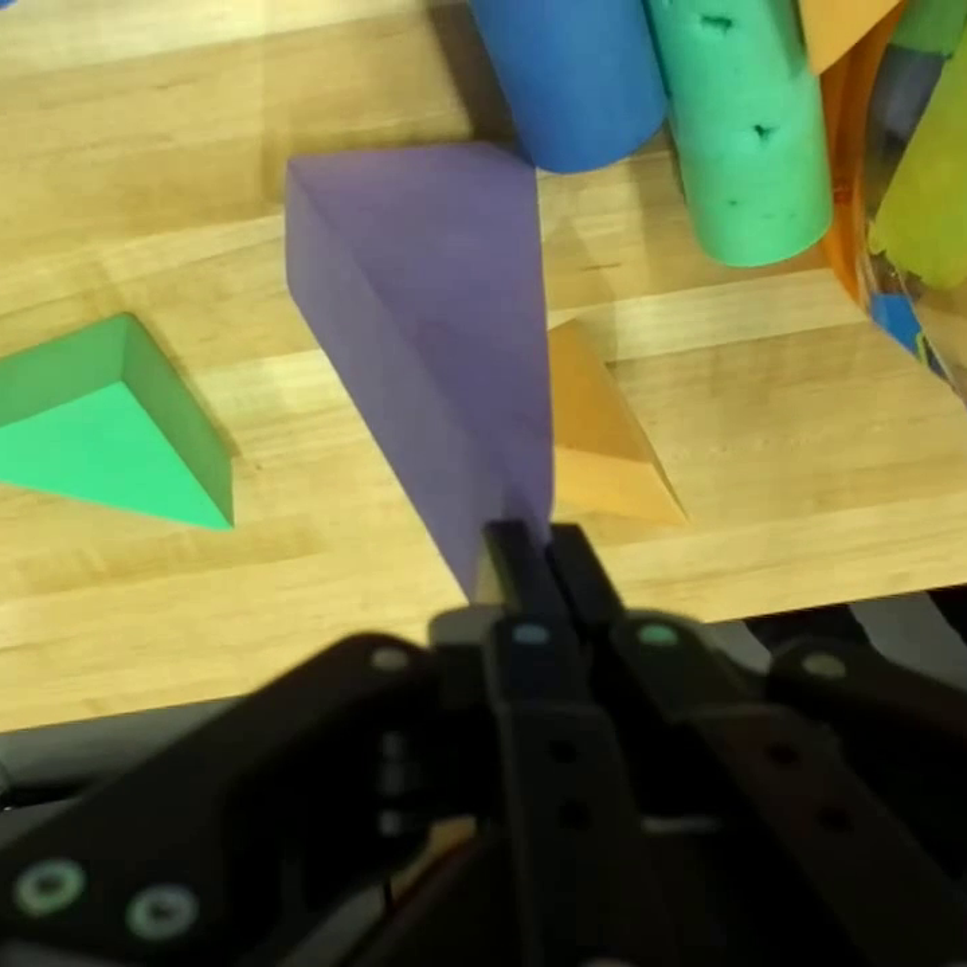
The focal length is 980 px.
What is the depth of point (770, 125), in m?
0.250
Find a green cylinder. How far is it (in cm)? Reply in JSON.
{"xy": [744, 134], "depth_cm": 25.2}
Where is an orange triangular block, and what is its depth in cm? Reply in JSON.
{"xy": [607, 437], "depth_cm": 29.4}
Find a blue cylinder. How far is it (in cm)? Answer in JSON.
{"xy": [576, 81], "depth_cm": 23.6}
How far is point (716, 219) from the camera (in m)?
0.276
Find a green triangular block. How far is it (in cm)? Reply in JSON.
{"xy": [106, 423], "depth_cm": 29.5}
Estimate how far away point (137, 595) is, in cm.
41.1
